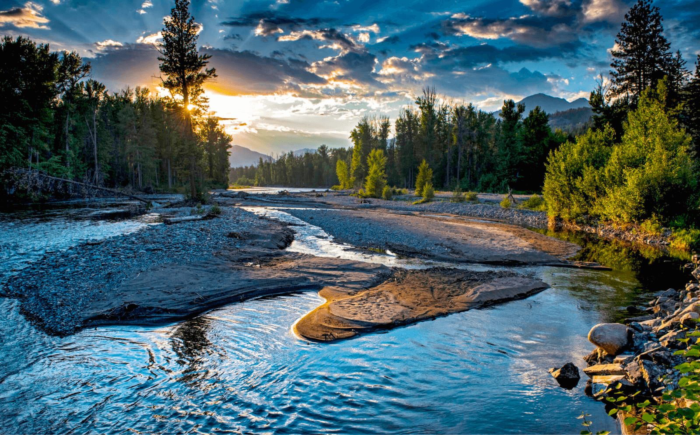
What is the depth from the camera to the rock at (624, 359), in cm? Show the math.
Edge pixels: (614, 358), (633, 359)
Actual size across the view ≈ 32.5 cm
Size in pixels = √((633 - 614)² + (359 - 358)²) = 19 px
Focal length ≈ 320 px
Depth = focal length × actual size / size in pixels = 320 × 32.5 / 19 = 547.4 cm
